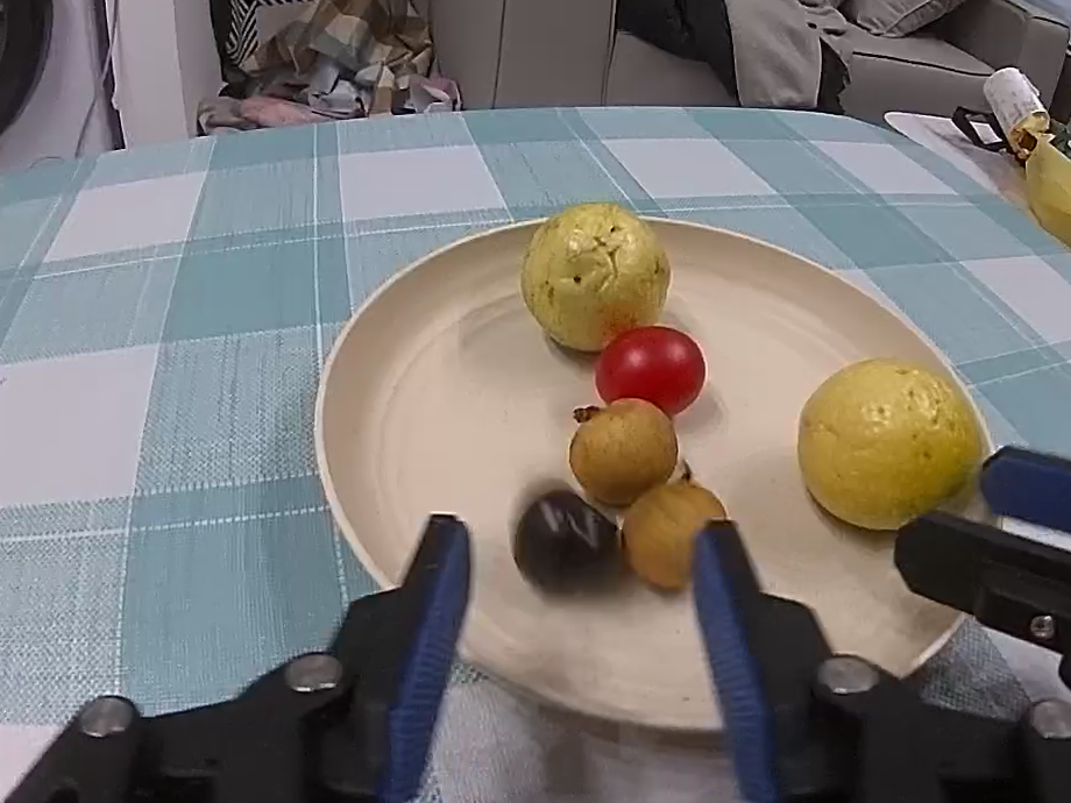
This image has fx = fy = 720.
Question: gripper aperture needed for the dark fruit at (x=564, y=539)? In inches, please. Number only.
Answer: 1.2

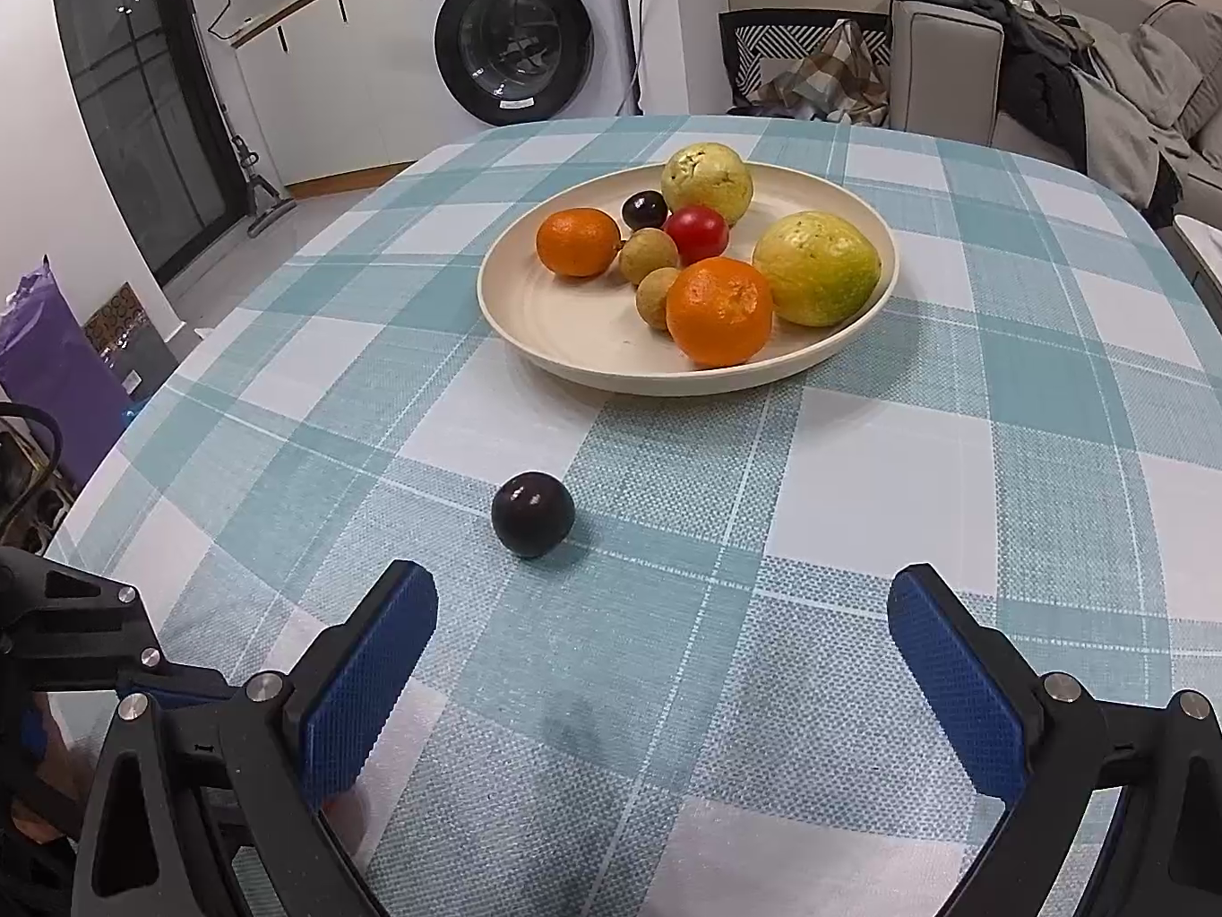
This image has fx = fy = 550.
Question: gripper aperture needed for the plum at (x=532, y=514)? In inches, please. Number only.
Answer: 1.1

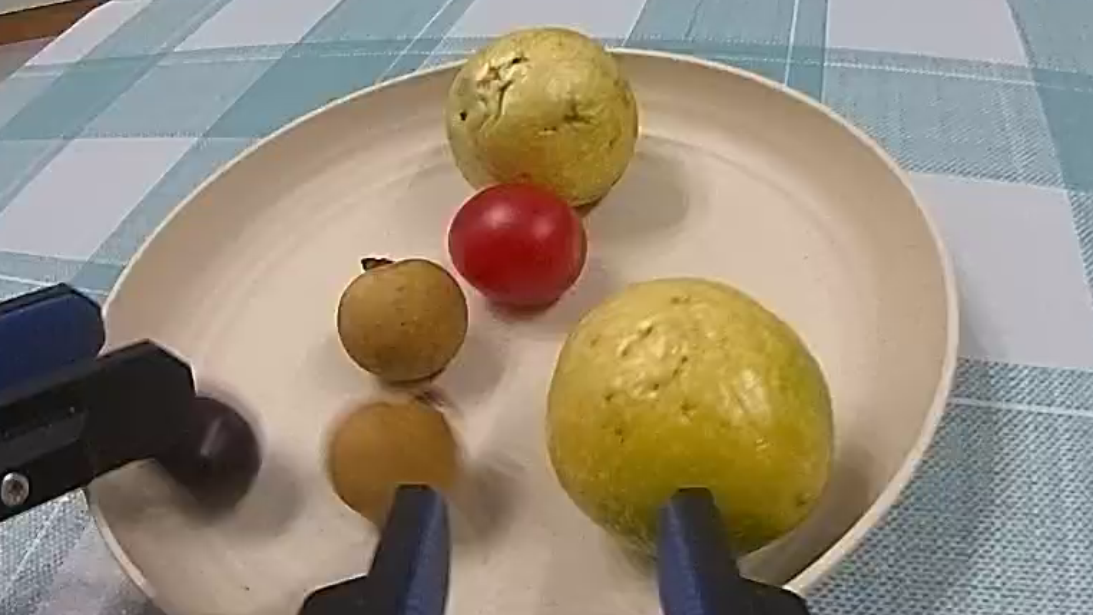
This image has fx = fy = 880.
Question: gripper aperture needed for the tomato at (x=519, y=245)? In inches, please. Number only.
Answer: 1.2

